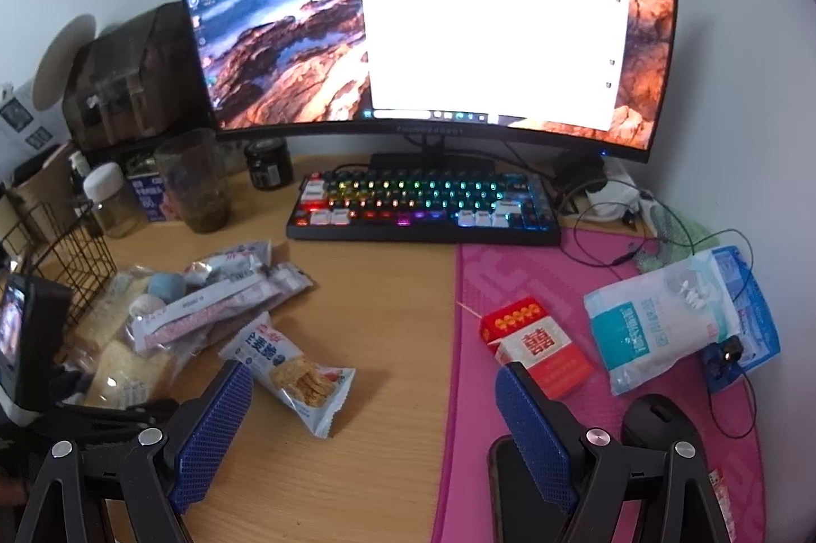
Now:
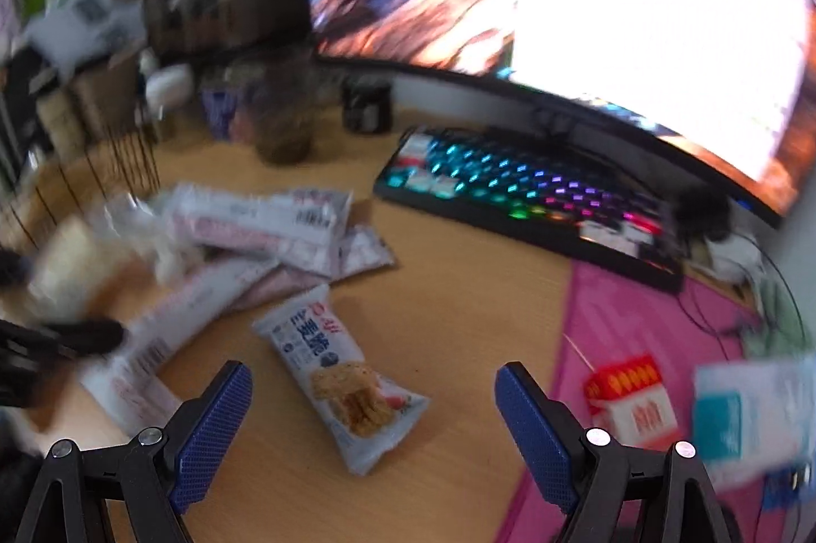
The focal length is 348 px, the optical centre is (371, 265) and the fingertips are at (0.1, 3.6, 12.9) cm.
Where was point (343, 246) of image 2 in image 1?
[271, 282]
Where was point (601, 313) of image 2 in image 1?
[488, 278]
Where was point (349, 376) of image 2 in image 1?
[295, 367]
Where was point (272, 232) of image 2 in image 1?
[214, 285]
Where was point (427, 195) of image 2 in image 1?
[329, 227]
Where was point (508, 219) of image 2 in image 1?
[398, 228]
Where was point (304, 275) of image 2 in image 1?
[247, 310]
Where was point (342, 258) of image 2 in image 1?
[273, 291]
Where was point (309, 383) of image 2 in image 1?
[269, 380]
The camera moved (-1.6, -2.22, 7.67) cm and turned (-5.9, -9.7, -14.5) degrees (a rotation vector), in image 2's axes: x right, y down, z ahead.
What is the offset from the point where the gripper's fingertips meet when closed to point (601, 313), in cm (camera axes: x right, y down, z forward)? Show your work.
In image 1: (488, 278)
Lens distortion: too large to triangulate
Depth by eye ≈ 22.9 cm
Right of the camera ≈ 18.1 cm
Down from the camera ≈ 3.8 cm
Offset = (right, down, depth) - fingertips = (18.1, 3.8, 22.9) - (0.1, 3.6, 12.9) = (18.0, 0.2, 10.0) cm
Between the fingers? no
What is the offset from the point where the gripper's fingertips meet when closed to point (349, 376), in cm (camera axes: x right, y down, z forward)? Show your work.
In image 1: (295, 367)
Lens distortion: small
Corrected for the turn = (295, 367) rotated by (5.9, 9.7, 14.5) degrees = (338, 313)
Parallax in y = 313 - 376 = -63 px
Pixels from centre = 313 - 265 = 48 px
Depth = (focal length * move down - pixels from centre * move ahead) / parallax = (348 * (-2.22) - 48 * 7.67) / (-63) = (-772.56 - 368.16) / (-63) = -1140.72 / (-63) = 18.1 cm
Right of the camera ≈ -1.2 cm
Down from the camera ≈ 6.0 cm
Offset = (right, down, depth) - fingertips = (-1.2, 6.0, 18.1) - (0.1, 3.6, 12.9) = (-1.3, 2.4, 5.2) cm
Between the fingers? no
